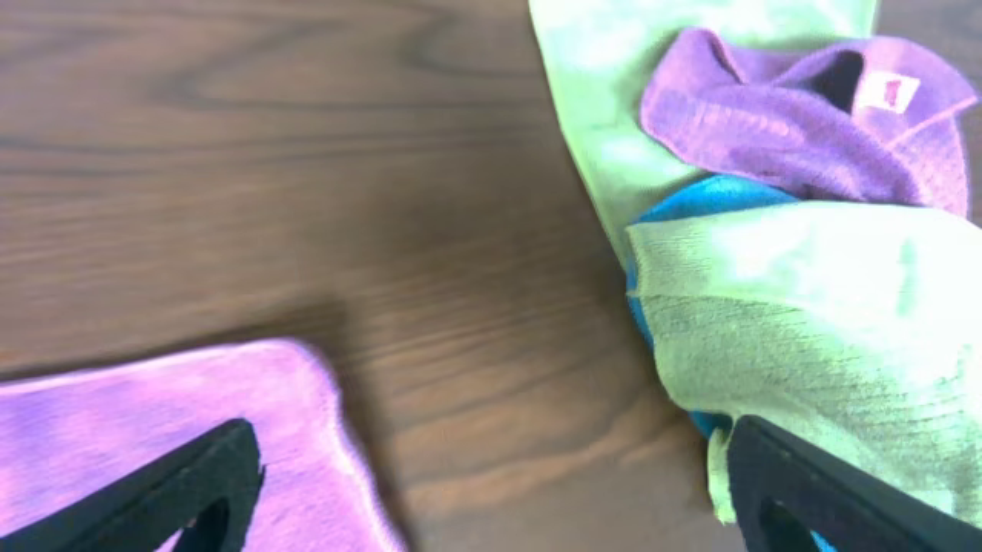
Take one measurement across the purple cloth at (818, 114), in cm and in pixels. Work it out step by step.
Physical size ~ 20.6 cm
Opposite edges: (643, 95), (956, 129)
Size in the image = sqrt((956 - 643)**2 + (129 - 95)**2) = 315 px
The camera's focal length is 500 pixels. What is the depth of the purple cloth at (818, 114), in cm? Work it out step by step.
Distance from the camera = focal length * physical size / size in the image = 500 * 20.6 / 315 = 32.7 cm
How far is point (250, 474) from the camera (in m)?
0.094
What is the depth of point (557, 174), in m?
0.305
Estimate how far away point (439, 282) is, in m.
0.269
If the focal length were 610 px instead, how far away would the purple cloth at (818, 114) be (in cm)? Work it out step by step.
Distance from the camera = focal length * physical size / size in the image = 610 * 20.6 / 315 = 39.9 cm
